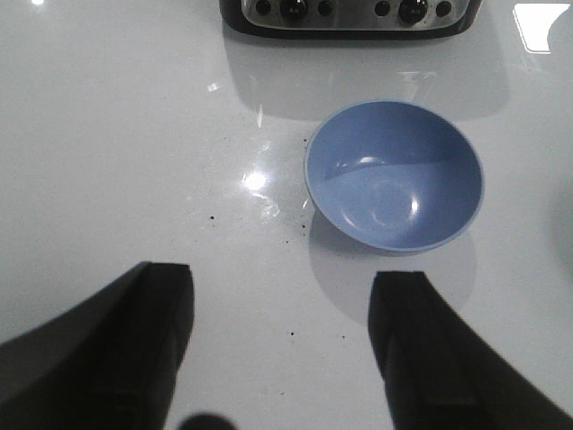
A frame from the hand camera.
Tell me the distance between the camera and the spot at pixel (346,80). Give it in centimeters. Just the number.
44.8
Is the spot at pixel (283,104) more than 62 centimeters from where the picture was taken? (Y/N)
N
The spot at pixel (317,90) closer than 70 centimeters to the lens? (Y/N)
Y
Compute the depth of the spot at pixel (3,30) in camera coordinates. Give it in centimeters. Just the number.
47.6
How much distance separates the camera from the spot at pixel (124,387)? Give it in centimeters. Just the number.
7.8
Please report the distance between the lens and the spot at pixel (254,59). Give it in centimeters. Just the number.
46.0
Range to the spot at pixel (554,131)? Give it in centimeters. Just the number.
42.0
